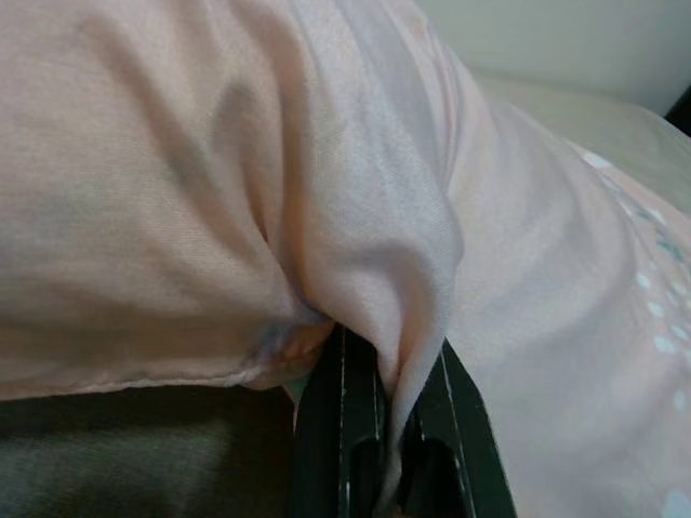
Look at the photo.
depth difference (pixel (x=611, y=106) farther than pixel (x=149, y=480))	31 inches
pixel (x=329, y=297) depth estimate	3 inches
pixel (x=660, y=295) camera distance	7 inches
camera range to pixel (x=622, y=60)	36 inches
